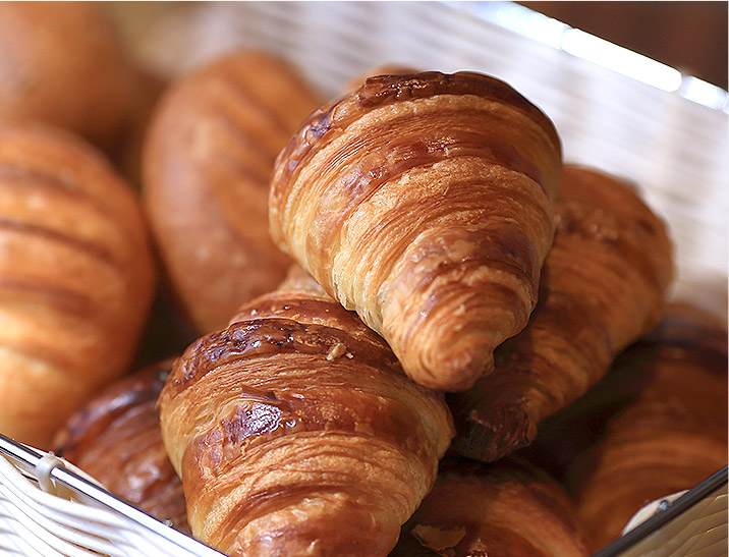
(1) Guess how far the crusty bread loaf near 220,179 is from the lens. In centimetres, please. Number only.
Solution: 48.1
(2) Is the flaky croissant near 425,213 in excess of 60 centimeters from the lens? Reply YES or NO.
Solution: NO.
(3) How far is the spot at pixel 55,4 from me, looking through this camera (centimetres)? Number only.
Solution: 54.4
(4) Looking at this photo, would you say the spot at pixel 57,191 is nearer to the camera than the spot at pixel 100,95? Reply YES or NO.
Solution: YES.
